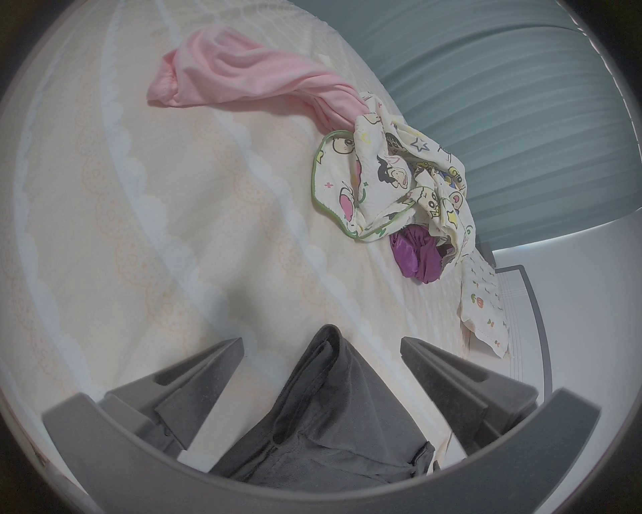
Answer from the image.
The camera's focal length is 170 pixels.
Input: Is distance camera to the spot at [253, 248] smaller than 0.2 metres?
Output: yes
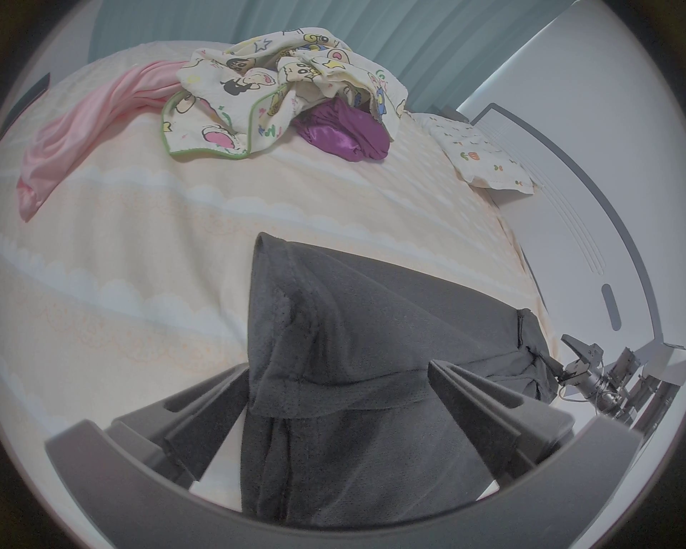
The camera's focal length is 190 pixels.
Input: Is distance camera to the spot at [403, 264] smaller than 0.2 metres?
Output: yes
